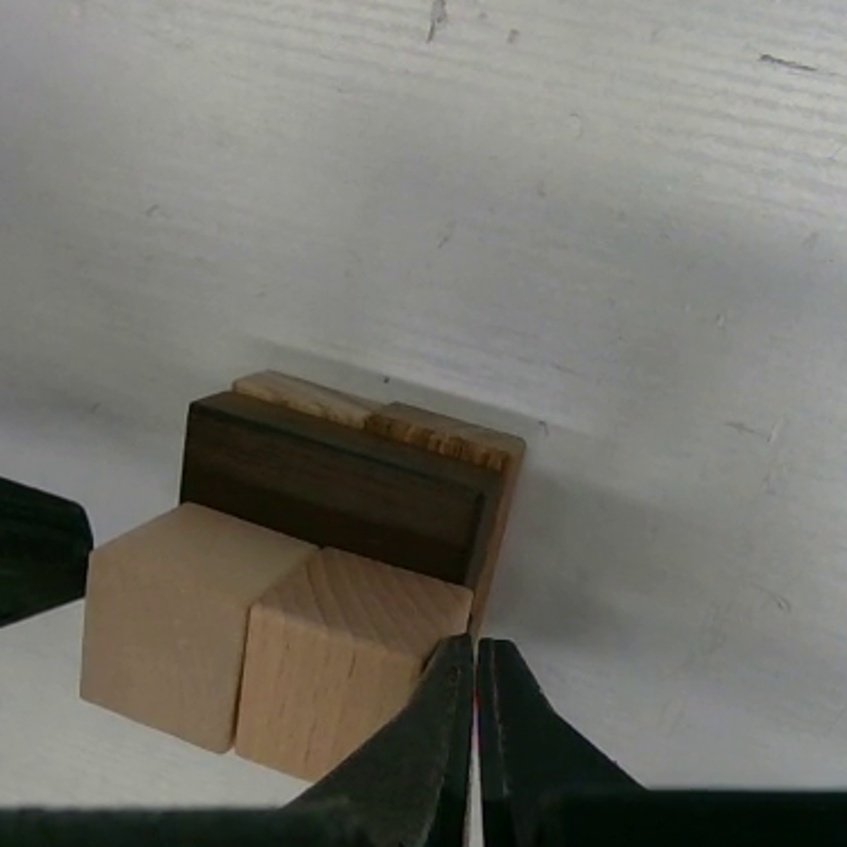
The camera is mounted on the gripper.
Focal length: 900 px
### Which vertical line of a 3x3 composition grid lies closer to the light tan block at <176, 584>: right or left?
left

### If a caption for this image read 'the light tan block at <176, 584> is on the left, the dark brown rectangular block at <322, 481> is on the right', would the caption contain an error?
no

